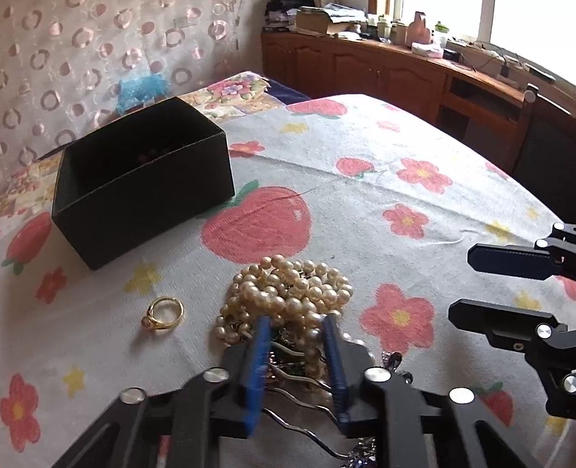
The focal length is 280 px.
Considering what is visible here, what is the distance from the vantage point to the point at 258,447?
97 millimetres

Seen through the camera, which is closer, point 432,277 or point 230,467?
point 230,467

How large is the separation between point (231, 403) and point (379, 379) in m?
0.044

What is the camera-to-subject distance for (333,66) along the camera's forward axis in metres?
1.447

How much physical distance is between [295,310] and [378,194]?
131mm

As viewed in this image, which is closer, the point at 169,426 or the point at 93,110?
the point at 169,426

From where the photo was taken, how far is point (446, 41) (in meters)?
1.083

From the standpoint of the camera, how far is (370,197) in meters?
0.211

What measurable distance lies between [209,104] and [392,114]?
1.028 meters

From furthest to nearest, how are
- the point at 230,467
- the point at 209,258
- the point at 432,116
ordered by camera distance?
the point at 432,116 → the point at 209,258 → the point at 230,467

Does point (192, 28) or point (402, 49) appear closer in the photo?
point (402, 49)

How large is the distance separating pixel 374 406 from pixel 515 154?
0.825 metres

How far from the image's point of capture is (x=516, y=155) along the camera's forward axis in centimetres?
55.7

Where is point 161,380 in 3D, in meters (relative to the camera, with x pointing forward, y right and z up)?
(0.119, -0.066, -0.074)

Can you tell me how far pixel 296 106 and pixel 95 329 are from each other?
339mm

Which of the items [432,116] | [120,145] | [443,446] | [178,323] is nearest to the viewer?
[443,446]

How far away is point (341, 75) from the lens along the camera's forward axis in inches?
56.41

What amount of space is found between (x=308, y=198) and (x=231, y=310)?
0.108 metres

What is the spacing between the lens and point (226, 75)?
1.856 meters

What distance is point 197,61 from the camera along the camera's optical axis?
1672 mm

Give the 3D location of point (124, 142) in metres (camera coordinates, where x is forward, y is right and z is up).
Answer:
(0.233, -0.163, 0.094)

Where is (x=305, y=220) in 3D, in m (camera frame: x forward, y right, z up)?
(0.194, 0.012, 0.009)

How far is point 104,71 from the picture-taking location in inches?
52.86
